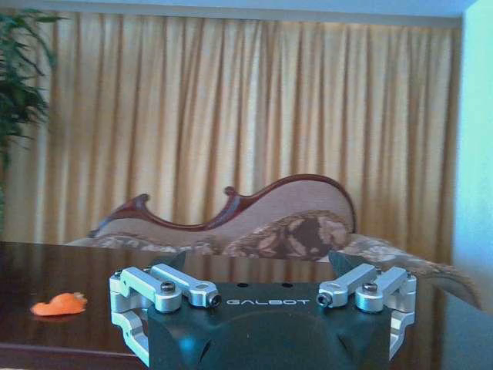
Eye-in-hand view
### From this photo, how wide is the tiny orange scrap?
0.026 m

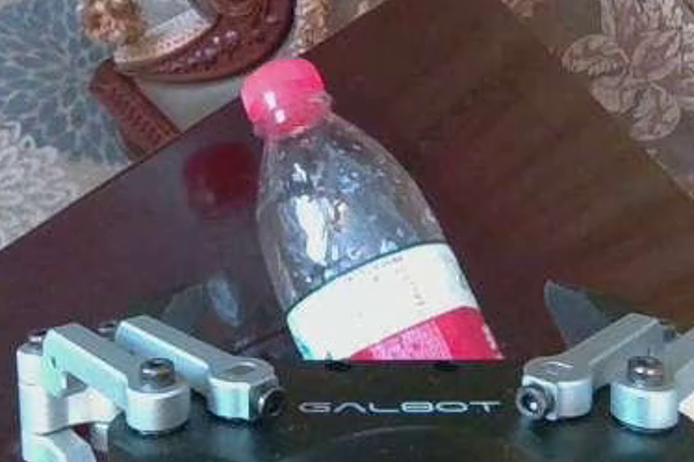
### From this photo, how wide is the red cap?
0.031 m

